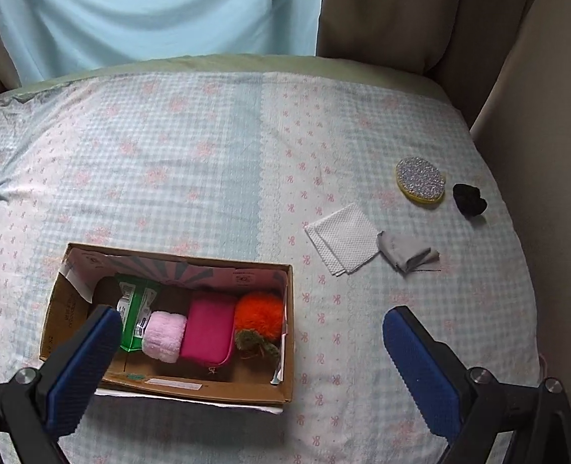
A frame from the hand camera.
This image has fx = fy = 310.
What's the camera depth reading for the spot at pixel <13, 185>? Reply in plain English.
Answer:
Maybe 18.8 inches.
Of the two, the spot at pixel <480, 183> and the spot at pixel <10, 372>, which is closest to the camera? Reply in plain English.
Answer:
The spot at pixel <10, 372> is closer.
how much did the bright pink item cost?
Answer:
can't tell from the photo
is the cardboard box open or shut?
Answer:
it's open at the top.
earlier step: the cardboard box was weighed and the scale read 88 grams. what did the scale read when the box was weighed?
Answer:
it read 88 grams.
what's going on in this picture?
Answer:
two dark gripper arms reach in over a table with a patterned cloth, where there's a cardboard box of colorful items and a few small things lying to the right.
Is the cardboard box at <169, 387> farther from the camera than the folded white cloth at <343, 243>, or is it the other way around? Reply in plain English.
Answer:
The folded white cloth sits farther back.
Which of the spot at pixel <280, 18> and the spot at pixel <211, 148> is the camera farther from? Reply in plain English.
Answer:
the spot at pixel <280, 18>
